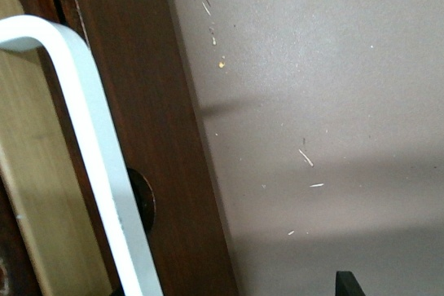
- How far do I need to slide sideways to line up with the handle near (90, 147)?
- 0.052 m to the left
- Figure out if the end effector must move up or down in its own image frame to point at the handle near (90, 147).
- Up
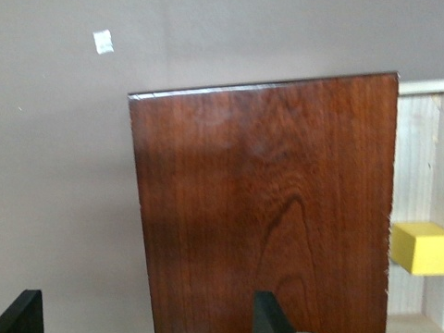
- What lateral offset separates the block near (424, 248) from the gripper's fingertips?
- 0.305 m to the right
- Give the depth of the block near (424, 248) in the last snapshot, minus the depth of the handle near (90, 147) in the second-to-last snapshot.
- 0.301 m
